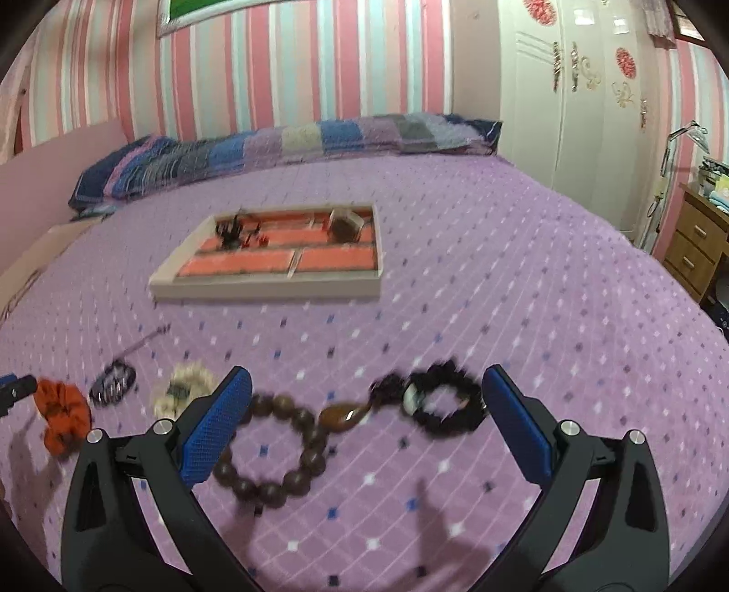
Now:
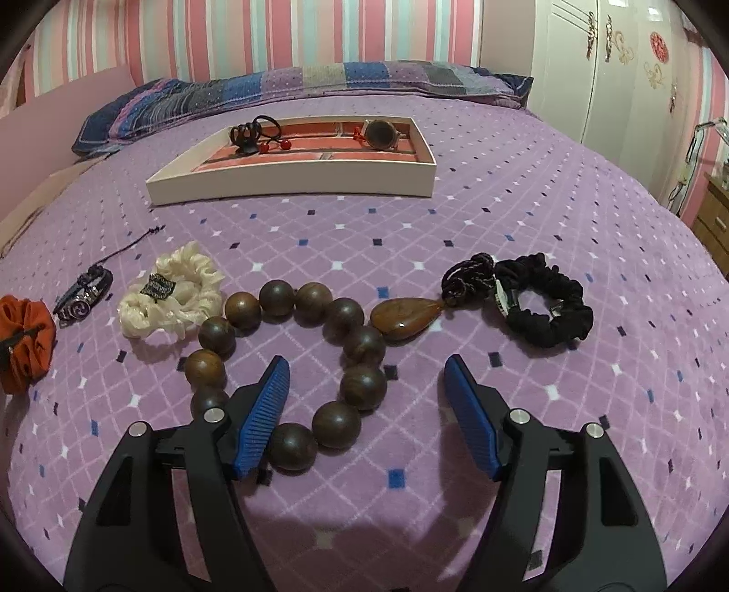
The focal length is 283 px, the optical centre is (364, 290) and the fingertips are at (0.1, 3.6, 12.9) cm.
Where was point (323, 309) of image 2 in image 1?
[289, 412]
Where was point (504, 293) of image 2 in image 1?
[413, 397]
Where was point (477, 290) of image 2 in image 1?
[392, 396]
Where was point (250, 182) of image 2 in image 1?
[235, 291]
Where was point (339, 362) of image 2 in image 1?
[300, 444]
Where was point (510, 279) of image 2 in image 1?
[421, 383]
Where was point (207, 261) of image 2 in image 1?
[211, 375]
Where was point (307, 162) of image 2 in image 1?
[278, 280]
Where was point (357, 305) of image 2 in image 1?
[309, 413]
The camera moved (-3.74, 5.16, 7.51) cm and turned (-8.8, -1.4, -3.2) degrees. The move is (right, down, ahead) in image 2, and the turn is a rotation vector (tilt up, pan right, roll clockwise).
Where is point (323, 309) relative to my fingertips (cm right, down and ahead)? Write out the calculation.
In image 1: (289, 412)
Lens distortion: too large to triangulate
Depth ≈ 14.1 cm
Right of the camera = (x - centre x) × depth / focal length = (323 - 364) × 14.1 / 283 = -2.0 cm
Down from the camera = (y - centre y) × depth / focal length = (309 - 290) × 14.1 / 283 = 0.9 cm
From the fingertips = (right, down, depth) - fingertips = (-2.0, 0.9, 14.1) - (0.1, 3.6, 12.9) = (-2.1, -2.7, 1.2) cm
If I closed now, would that point be between the fingertips? no
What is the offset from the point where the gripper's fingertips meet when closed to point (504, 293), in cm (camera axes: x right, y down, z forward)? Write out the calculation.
In image 1: (413, 397)
Lens distortion: too large to triangulate
Depth ≈ 14.0 cm
Right of the camera ≈ 7.6 cm
Down from the camera ≈ 0.2 cm
From the fingertips = (right, down, depth) - fingertips = (7.6, 0.2, 14.0) - (0.1, 3.6, 12.9) = (7.5, -3.4, 1.1) cm
If I closed now, would that point be between the fingertips? no
